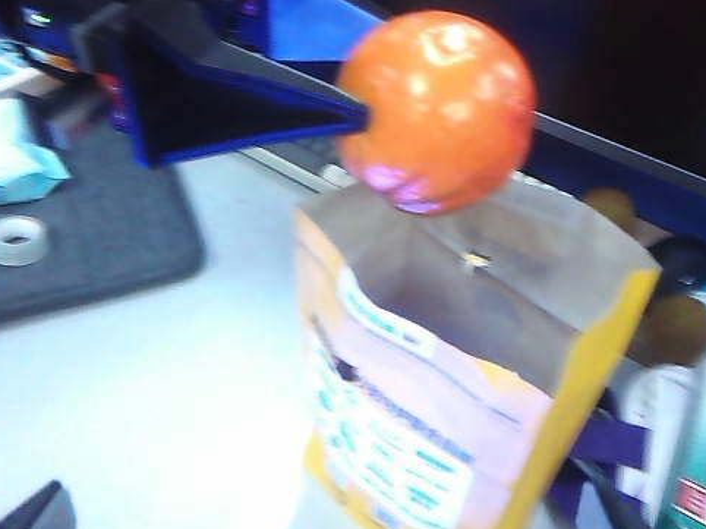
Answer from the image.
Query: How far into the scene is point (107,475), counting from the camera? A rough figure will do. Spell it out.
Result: Fifty centimetres.
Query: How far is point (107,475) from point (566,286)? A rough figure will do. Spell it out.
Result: Thirty-six centimetres.
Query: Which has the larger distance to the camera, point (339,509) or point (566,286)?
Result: Point (339,509).
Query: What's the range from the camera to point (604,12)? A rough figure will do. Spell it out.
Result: Forty-nine centimetres.
